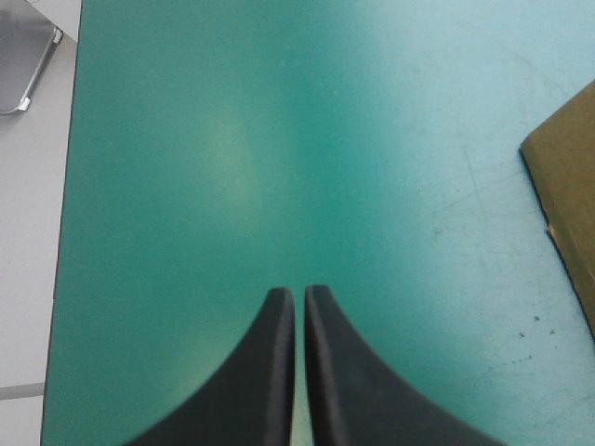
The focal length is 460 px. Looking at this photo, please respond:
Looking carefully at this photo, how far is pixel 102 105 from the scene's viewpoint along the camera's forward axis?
398 millimetres

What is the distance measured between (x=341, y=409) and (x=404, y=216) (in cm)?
24.6

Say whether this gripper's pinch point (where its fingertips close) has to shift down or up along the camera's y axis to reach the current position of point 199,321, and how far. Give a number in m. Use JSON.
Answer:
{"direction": "down", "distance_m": 0.050}

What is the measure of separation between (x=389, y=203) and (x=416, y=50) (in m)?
0.12

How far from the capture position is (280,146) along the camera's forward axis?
340mm

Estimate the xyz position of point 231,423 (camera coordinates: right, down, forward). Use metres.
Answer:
(-0.008, 0.030, 0.063)

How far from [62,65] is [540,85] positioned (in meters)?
1.19

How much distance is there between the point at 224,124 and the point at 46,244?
2.743 feet

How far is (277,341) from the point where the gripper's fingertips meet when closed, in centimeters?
3.3

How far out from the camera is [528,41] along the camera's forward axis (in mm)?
313

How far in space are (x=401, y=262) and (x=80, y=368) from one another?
0.23 m

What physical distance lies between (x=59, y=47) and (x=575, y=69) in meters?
1.25

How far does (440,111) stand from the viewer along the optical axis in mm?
316

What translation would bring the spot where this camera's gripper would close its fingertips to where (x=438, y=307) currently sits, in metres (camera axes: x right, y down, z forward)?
(0.088, 0.035, 0.167)

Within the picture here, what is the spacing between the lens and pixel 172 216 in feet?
1.12

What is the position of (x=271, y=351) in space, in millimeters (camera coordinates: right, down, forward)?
(-4, 28, 85)

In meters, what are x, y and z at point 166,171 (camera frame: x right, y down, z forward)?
(-0.099, -0.022, 0.357)

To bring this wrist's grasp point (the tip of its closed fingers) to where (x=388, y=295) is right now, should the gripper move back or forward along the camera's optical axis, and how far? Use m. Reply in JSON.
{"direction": "forward", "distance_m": 0.172}

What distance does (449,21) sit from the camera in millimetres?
335

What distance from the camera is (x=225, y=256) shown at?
1.058 feet

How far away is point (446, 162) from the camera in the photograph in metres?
0.30

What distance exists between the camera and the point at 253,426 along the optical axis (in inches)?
2.43
